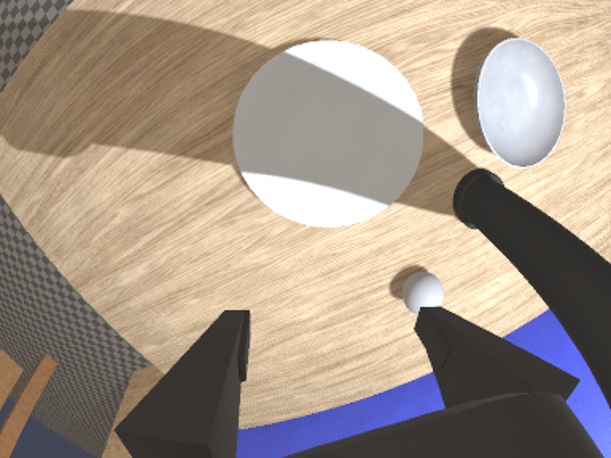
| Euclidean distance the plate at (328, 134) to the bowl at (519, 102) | 29 cm. |
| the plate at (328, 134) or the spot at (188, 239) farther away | The spot at (188, 239). |
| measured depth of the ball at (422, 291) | 40 cm. |
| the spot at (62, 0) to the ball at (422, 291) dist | 148 cm. |
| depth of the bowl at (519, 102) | 33 cm. |
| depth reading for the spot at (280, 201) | 37 cm. |
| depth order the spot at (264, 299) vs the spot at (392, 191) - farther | The spot at (264, 299). |
